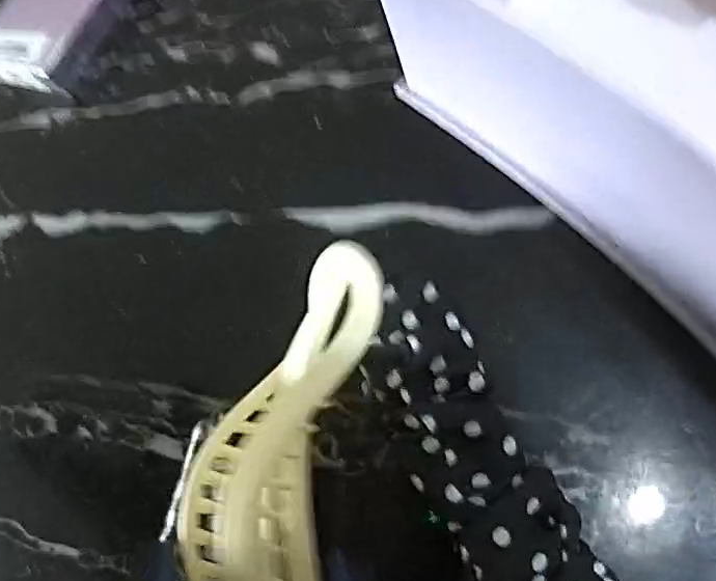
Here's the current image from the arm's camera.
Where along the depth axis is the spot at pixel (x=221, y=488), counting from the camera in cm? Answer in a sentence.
The spot at pixel (x=221, y=488) sits about 10.2 centimeters away.
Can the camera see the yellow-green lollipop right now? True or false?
false
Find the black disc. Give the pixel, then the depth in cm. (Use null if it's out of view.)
null
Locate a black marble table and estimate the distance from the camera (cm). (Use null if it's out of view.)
(x=81, y=409), 15.6 centimeters
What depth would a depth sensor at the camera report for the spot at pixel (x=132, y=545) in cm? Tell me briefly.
14.1 centimeters or so.
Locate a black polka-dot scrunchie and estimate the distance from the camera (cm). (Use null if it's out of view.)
(x=494, y=501), 10.8 centimeters
